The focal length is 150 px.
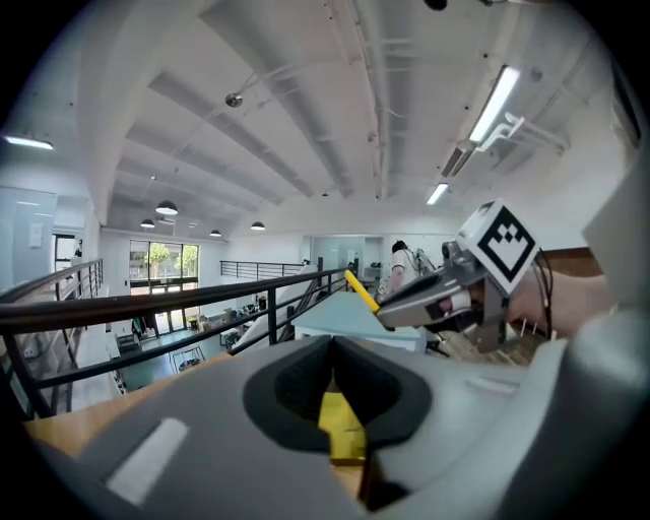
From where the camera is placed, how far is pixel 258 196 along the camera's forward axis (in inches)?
202.90

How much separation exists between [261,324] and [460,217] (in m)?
6.58

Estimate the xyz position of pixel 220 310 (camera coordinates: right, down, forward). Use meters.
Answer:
(-6.150, 2.939, 7.535)

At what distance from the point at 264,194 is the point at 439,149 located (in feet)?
18.04

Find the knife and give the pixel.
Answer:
[361, 290]

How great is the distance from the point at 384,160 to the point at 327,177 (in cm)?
201.1

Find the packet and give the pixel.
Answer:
[342,428]

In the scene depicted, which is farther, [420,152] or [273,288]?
[420,152]

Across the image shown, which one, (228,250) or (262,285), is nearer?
(262,285)

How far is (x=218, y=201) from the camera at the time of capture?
5.04 metres

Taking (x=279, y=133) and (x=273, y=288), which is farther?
(x=279, y=133)

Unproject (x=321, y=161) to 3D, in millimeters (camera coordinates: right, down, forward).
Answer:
(-158, -2324, 3300)

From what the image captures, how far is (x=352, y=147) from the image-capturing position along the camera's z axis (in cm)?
295.7

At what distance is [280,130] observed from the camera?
98.94 inches

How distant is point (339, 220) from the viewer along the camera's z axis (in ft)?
18.04

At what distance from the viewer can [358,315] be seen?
1.14 metres

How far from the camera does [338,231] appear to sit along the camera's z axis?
5.52m

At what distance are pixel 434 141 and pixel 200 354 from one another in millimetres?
8957

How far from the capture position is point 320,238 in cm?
605.7
